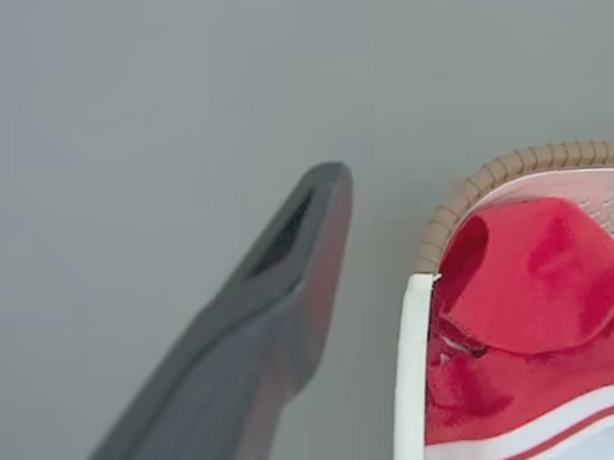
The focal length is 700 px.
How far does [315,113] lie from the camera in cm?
42.6

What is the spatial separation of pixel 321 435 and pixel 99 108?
0.717 ft

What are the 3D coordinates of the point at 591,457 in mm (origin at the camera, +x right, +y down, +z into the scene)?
(117, 95, 281)

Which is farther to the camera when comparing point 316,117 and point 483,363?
point 316,117

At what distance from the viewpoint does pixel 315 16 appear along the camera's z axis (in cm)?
44.2

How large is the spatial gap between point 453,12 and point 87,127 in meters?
0.235

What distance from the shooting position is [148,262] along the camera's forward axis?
400mm

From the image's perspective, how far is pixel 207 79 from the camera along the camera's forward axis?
16.87 inches

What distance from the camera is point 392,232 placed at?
408 mm

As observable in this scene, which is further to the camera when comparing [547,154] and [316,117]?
[316,117]

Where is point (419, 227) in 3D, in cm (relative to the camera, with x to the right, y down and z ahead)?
(6.6, -0.2, 40.9)

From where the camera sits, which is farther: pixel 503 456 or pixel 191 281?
pixel 191 281

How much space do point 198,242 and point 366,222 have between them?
0.092 m

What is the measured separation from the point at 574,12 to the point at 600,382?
0.278 meters

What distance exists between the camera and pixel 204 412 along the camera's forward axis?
0.076 meters

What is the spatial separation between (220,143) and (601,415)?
254mm

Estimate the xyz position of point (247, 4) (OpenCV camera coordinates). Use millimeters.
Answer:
(-37, -142, 442)

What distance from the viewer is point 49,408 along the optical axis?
382 mm

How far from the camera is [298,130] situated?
0.422m

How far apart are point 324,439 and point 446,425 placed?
0.103 m

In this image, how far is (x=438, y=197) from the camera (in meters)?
0.414
